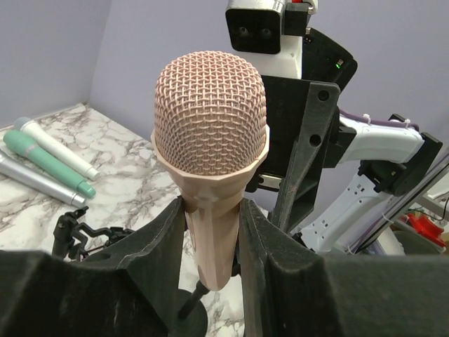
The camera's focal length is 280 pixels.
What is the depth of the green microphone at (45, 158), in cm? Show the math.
Real size ≈ 23.1 cm
Edges: (5, 133), (94, 189)
Apparent size = √((94 − 5)² + (189 − 133)²) = 105 px
Depth = focal length × real size / apparent size = 280 × 23.1 / 105 = 61.6 cm
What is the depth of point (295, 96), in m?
0.21
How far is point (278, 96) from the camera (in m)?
0.21
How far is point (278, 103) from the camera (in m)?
0.21
